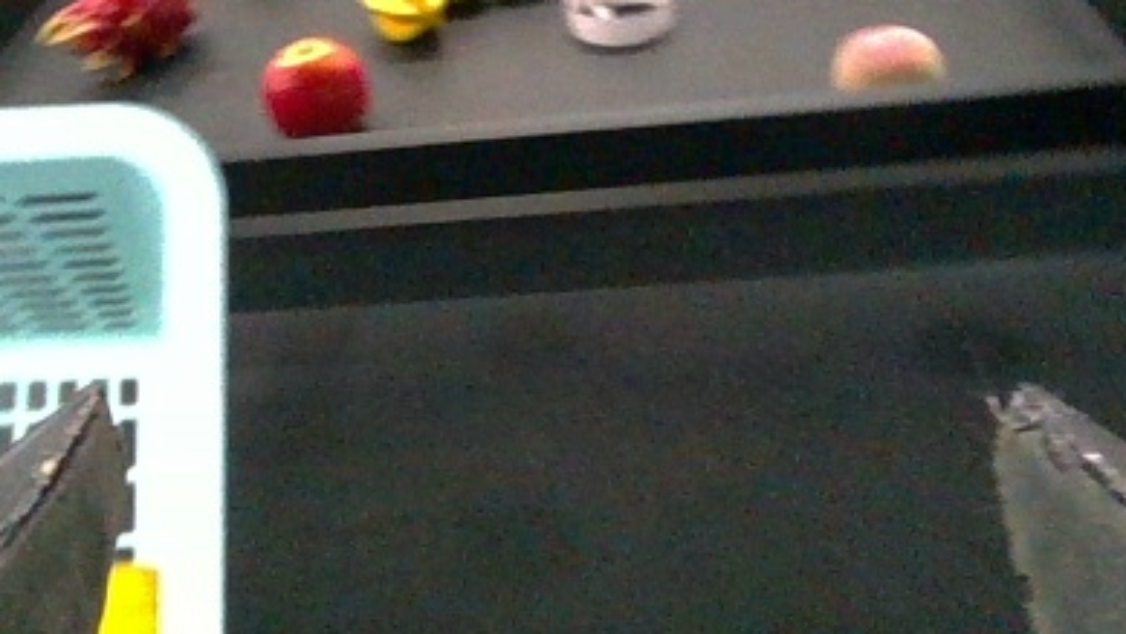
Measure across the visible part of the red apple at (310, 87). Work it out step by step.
Physical size ~ 9.0 cm
Edge pixels: (265, 93), (365, 80)
Size in pixels = sqrt((365 - 265)**2 + (93 - 80)**2) = 101 px
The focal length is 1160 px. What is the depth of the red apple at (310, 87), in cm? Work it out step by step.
Depth = focal length * physical size / size in pixels = 1160 * 9.0 / 101 = 103.4 cm
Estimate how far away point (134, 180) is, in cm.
37.7
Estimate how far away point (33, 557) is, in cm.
8.2
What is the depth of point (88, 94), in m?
1.223
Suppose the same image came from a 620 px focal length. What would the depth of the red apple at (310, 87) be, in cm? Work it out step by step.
Depth = focal length * physical size / size in pixels = 620 * 9.0 / 101 = 55.2 cm
